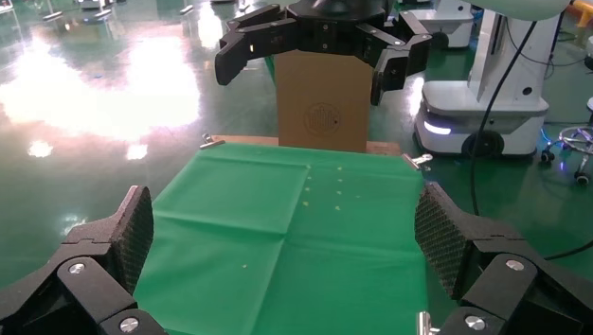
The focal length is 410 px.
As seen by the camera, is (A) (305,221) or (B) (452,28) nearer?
(A) (305,221)

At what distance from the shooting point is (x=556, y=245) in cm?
164.7

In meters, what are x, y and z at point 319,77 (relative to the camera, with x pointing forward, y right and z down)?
(1.572, 0.082, -0.339)

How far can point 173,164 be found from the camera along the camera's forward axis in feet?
7.627

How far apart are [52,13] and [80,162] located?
379.7 cm

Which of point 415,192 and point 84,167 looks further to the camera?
point 84,167

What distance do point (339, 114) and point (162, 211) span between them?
0.958 m

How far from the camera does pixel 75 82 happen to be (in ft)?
10.672

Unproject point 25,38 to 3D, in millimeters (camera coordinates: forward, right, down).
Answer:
(4173, -2919, -1396)

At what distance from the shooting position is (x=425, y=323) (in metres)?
0.665

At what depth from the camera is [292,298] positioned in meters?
0.694

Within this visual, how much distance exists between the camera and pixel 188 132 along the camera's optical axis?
104.11 inches

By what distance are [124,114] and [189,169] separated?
6.880ft

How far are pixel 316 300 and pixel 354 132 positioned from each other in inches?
42.35

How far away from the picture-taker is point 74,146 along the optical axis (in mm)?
2427

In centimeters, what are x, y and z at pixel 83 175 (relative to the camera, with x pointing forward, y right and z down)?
(218.7, -118.5, 4.5)

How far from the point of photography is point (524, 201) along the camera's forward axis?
1875 mm

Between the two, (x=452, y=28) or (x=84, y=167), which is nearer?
(x=84, y=167)

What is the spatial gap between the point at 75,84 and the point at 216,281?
10.243 ft

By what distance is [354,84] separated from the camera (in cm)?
158.2

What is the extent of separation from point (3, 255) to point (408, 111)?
244.1cm

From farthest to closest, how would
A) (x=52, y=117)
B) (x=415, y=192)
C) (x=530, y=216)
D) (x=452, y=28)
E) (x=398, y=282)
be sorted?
1. (x=452, y=28)
2. (x=52, y=117)
3. (x=530, y=216)
4. (x=415, y=192)
5. (x=398, y=282)

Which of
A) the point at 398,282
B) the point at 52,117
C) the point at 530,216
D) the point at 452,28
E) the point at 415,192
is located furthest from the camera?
the point at 452,28
